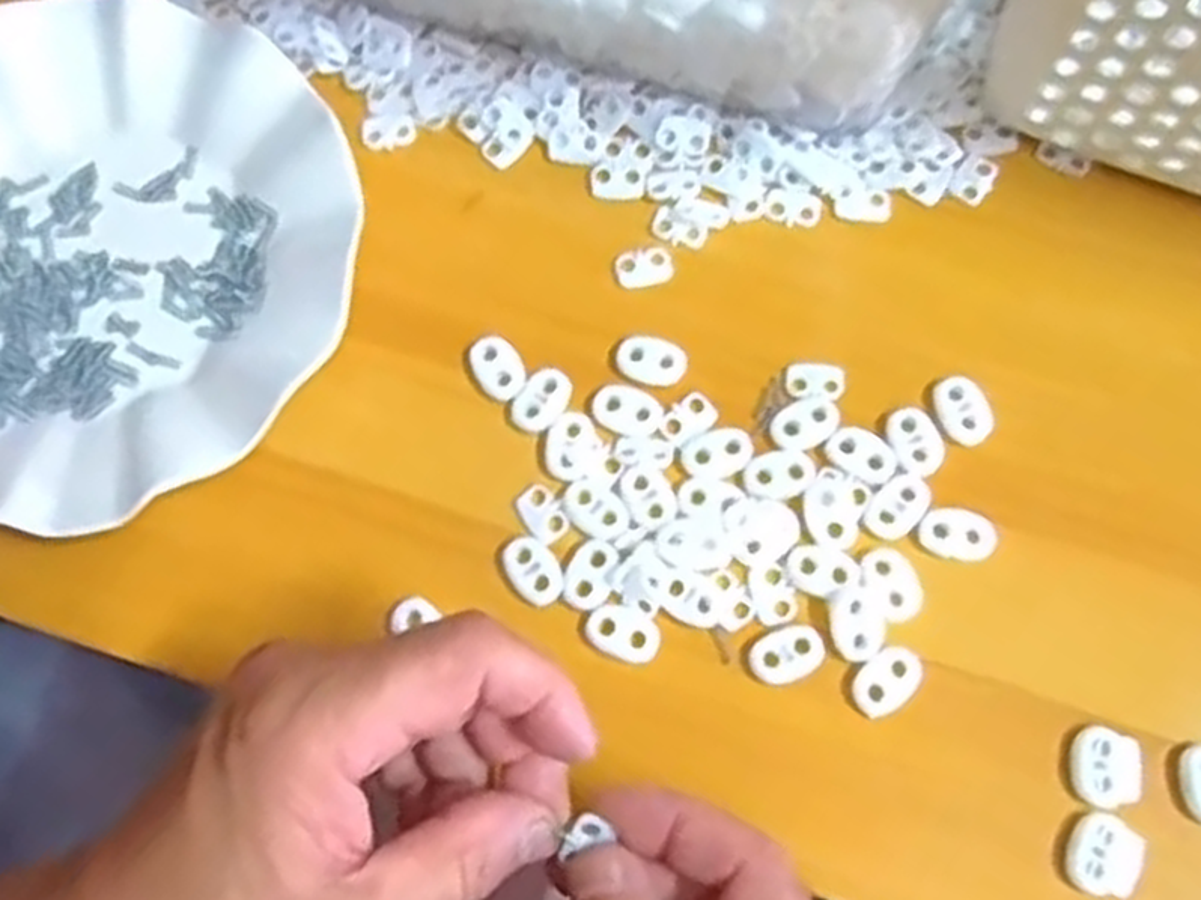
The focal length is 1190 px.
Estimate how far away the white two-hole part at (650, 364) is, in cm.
39.0
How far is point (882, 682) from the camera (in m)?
0.35
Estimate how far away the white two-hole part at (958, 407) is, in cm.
38.2
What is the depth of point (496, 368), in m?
0.39
